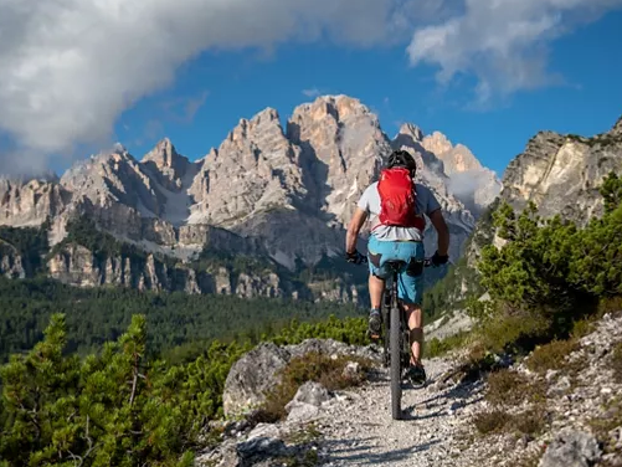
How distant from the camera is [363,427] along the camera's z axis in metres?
10.9

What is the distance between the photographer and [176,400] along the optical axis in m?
10.6

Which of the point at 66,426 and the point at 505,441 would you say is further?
the point at 505,441

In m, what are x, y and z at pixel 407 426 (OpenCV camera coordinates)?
(1.75, 3.53, 10.58)

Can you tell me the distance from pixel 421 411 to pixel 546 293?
4.74 m

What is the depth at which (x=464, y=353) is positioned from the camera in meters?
17.5

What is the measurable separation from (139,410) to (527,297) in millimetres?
10195

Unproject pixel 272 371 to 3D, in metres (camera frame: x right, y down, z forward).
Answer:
(-1.42, 5.00, 20.62)

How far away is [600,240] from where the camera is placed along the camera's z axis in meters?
13.5

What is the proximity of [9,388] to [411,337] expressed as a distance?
21.8 feet

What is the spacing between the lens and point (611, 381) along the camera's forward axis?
8.96m

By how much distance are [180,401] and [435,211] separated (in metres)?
6.40

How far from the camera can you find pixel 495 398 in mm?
10520

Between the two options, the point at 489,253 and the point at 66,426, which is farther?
the point at 489,253

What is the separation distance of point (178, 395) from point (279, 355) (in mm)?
10555

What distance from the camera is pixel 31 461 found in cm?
641

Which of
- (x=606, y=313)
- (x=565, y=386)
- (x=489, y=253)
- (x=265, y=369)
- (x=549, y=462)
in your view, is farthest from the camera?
(x=265, y=369)

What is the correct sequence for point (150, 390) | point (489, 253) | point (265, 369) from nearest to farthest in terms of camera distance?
point (150, 390)
point (489, 253)
point (265, 369)

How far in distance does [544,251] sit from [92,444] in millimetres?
10984

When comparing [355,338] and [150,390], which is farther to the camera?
[355,338]

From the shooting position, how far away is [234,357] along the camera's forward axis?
2946cm

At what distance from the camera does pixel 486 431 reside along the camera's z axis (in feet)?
29.8

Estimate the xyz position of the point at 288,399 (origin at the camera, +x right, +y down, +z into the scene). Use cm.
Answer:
(-62, 446, 1541)
